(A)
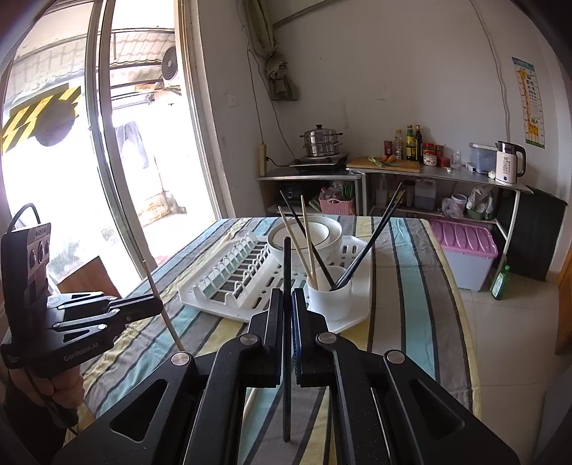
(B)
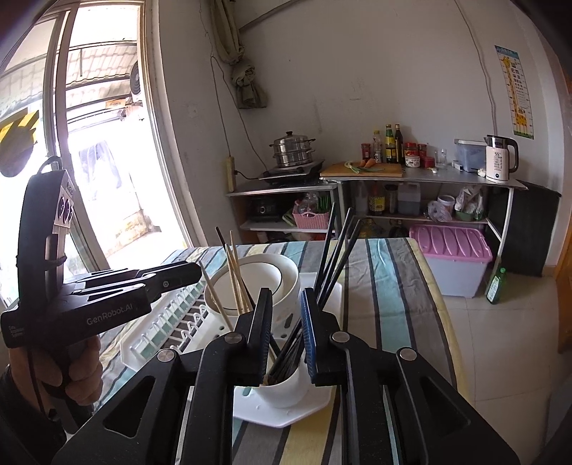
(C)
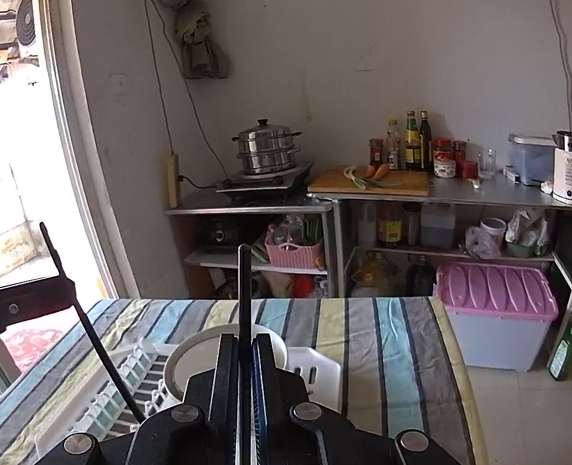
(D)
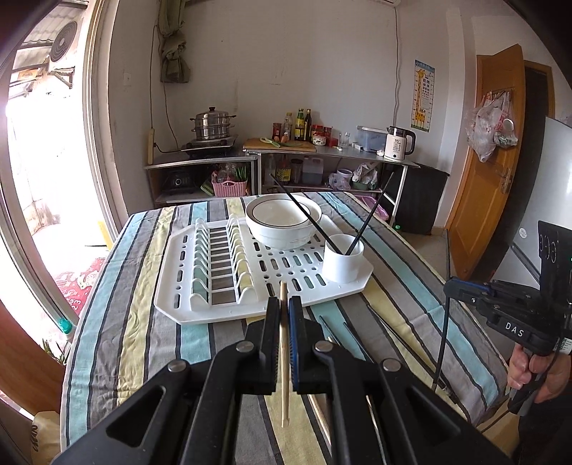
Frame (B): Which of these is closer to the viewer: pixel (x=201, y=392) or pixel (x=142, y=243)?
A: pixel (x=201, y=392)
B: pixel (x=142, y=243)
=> A: pixel (x=201, y=392)
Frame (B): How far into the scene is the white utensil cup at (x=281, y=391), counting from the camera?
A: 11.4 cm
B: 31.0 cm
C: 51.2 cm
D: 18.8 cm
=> D: 18.8 cm
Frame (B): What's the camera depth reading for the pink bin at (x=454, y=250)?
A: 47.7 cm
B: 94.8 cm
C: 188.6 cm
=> B: 94.8 cm
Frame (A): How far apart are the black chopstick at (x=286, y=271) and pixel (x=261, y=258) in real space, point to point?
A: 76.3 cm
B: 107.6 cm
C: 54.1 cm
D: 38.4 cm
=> D: 38.4 cm
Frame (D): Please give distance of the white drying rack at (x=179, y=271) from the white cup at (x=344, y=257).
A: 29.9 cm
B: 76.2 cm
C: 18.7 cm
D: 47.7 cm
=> A: 29.9 cm
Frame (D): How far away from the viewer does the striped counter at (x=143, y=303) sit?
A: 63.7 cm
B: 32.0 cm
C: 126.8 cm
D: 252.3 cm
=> B: 32.0 cm
